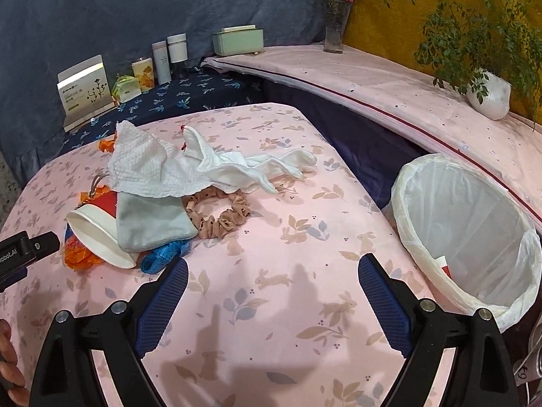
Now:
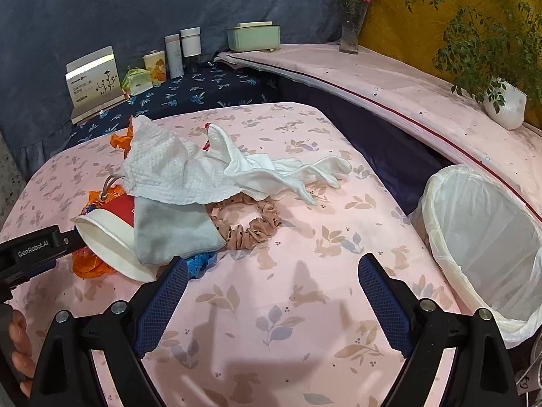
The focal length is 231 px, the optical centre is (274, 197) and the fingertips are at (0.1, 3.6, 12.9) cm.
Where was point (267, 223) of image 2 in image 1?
[236, 213]
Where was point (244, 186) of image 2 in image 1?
[216, 181]
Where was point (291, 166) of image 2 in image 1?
[260, 161]
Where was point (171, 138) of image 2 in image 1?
[150, 140]
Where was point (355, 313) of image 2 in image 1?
[318, 295]
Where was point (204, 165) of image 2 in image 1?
[182, 164]
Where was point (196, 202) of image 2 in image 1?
[170, 195]
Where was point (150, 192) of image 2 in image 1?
[130, 187]
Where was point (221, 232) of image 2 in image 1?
[194, 222]
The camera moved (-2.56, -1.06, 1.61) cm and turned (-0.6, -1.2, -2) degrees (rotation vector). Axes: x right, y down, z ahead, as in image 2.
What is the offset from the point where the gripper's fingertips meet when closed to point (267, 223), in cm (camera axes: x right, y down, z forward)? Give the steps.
Same point in image 1: (236, 213)
Lens distortion: small
Without the rotation = (236, 213) rotated by (0.6, 1.2, 2) degrees = (240, 209)
Shift in x = 240 − 267 = -27 px
Pixels from centre = 240 − 274 = -34 px
Depth = (focal length × move right − pixels from centre × move ahead) / shift = (231 × (-2.56) − (-34) × 1.61) / (-27) = (-591.36 − (-54.74)) / (-27) = -536.62 / (-27) = 19.9 cm
Right of the camera = (x − centre x) × depth / focal length = (267 − 274) × 19.9 / 231 = -0.6 cm
Down from the camera = (y − centre y) × depth / focal length = (223 − 197) × 19.9 / 231 = 2.2 cm
Offset = (right, down, depth) − fingertips = (-0.6, 2.2, 19.9) − (0.1, 3.6, 12.9) = (-0.7, -1.4, 7.0) cm
Between the fingers? no
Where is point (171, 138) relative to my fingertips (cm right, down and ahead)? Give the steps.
Same point in image 1: (150, 140)
Lens distortion: too large to triangulate
Depth by eye ≈ 18.5 cm
Right of the camera ≈ -9.1 cm
Down from the camera ≈ -5.2 cm
Offset = (right, down, depth) − fingertips = (-9.1, -5.2, 18.5) − (0.1, 3.6, 12.9) = (-9.2, -8.8, 5.6) cm
Between the fingers? no
